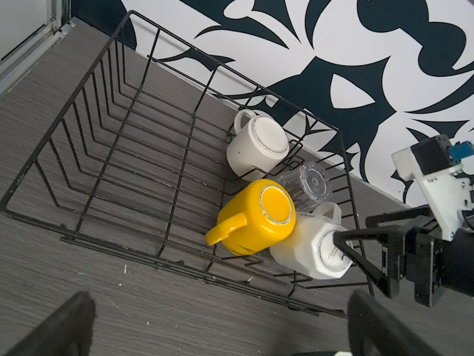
The overall length of the yellow mug @ column 256, row 219 works out to 4 inches.
Of the two, the white mug @ column 259, row 147 and the yellow mug @ column 256, row 219, the farther is the white mug.
